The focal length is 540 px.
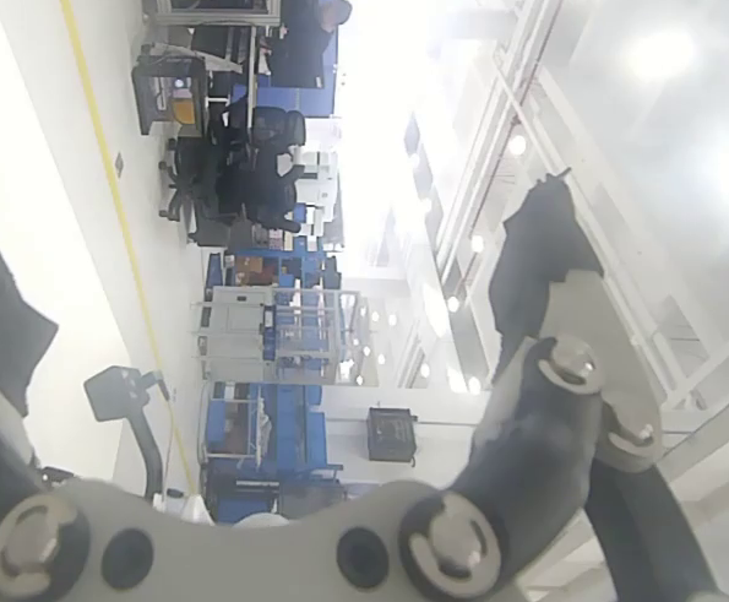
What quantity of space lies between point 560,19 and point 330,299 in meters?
4.41

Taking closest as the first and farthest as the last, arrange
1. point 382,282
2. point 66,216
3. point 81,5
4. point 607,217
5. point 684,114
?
point 66,216 → point 81,5 → point 684,114 → point 607,217 → point 382,282

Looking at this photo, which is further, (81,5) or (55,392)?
(81,5)

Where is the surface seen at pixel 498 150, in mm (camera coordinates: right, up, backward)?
(1714, 2051, -7408)

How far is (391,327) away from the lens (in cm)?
826.7

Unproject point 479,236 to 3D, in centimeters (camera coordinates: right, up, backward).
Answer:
(155.6, 101.6, -819.8)

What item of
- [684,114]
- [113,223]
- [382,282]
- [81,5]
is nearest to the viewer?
[81,5]

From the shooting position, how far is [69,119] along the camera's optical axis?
205.7 centimetres

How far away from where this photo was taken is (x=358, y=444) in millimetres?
7384

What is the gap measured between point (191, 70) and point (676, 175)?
179.23 inches

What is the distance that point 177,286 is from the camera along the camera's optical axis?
4751 mm

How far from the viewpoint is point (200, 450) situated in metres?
6.67

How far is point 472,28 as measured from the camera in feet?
22.81

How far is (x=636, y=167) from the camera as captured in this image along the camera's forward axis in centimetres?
585.1

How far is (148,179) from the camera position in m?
3.48

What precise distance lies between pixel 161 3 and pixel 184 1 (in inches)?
6.43

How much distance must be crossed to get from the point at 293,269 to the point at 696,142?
4.37 metres

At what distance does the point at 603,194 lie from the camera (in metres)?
6.31

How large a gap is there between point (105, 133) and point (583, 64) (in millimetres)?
5644

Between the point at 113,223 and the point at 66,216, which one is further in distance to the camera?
the point at 113,223

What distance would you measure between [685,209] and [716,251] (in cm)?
43.8

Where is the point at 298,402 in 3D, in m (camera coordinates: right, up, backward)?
(-0.896, -1.171, -7.239)

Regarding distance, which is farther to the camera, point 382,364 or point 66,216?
point 382,364
